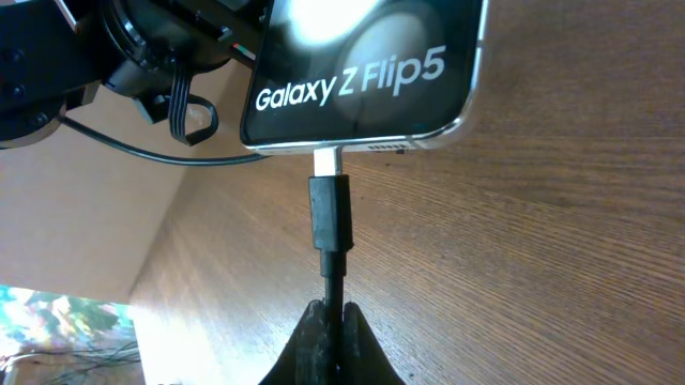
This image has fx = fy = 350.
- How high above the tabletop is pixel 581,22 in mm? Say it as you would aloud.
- zero millimetres
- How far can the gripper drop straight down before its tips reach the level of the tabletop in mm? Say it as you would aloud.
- one hundred twenty millimetres
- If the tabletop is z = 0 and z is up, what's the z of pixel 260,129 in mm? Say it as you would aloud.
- one hundred fifty-one millimetres
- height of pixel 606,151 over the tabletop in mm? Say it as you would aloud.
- zero millimetres
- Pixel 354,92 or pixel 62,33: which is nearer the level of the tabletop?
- pixel 354,92
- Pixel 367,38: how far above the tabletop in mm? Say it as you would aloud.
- one hundred forty-eight millimetres
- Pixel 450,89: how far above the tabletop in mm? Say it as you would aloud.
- one hundred forty-two millimetres
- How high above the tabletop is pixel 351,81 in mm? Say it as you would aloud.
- one hundred forty-seven millimetres
